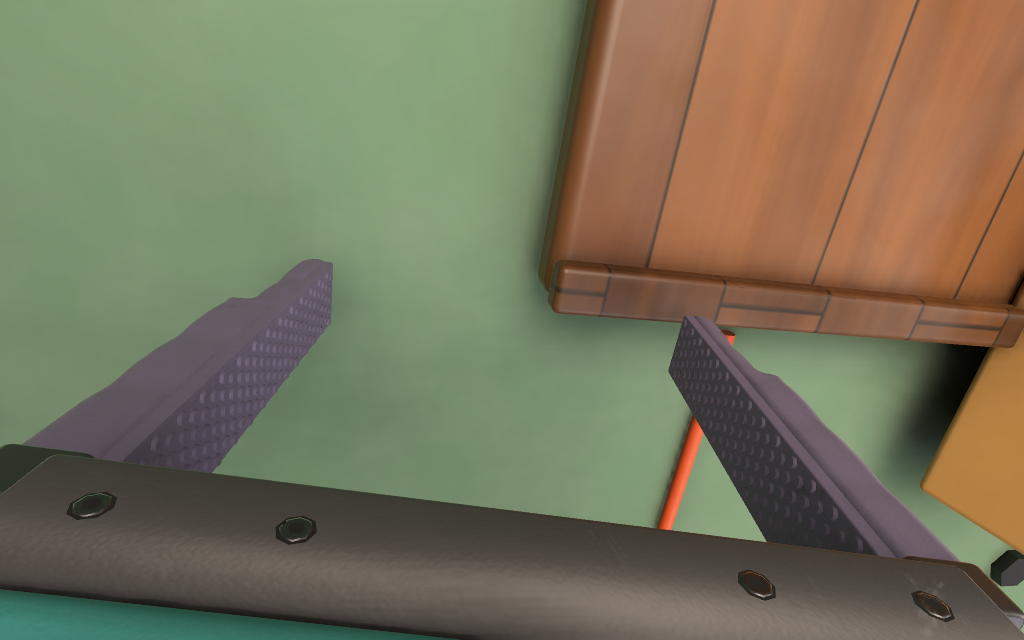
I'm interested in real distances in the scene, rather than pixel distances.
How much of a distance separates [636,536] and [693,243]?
0.173m

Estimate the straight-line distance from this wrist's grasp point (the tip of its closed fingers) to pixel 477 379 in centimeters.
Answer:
6.3

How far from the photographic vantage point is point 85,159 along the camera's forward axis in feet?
0.648

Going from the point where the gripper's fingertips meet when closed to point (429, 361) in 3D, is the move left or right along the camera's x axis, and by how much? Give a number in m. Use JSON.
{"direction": "left", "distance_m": 0.036}

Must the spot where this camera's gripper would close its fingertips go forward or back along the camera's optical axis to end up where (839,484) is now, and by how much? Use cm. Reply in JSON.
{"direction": "back", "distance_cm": 9.2}

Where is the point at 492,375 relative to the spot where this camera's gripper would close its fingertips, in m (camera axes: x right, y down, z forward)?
(-0.007, 0.026, 0.055)

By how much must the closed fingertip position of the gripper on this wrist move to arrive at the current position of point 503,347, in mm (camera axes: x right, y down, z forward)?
(-2, 13, 50)

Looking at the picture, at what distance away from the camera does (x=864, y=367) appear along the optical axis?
30.6 centimetres

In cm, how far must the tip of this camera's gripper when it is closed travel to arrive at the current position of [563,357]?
6.7

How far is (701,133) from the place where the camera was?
0.211 meters

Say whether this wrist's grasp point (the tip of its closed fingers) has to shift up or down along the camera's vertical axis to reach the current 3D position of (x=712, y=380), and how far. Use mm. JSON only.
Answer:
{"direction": "down", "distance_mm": 19}

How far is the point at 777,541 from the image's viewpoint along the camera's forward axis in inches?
5.08

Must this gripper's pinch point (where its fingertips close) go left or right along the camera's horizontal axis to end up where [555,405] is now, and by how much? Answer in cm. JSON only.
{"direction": "right", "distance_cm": 2.3}

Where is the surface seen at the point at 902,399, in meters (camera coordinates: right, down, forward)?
(0.224, 0.046, 0.321)

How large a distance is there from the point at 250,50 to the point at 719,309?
0.200 meters

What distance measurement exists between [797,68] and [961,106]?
0.079m

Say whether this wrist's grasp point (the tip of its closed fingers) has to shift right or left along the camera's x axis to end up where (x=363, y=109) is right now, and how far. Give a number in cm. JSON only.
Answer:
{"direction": "left", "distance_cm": 5.3}

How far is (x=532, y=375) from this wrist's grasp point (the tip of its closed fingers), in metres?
0.066

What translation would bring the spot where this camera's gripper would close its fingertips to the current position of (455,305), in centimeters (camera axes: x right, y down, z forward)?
(-2.3, -0.6, 3.7)

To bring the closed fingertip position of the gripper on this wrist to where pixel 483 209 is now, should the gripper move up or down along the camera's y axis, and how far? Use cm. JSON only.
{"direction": "up", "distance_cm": 4.5}
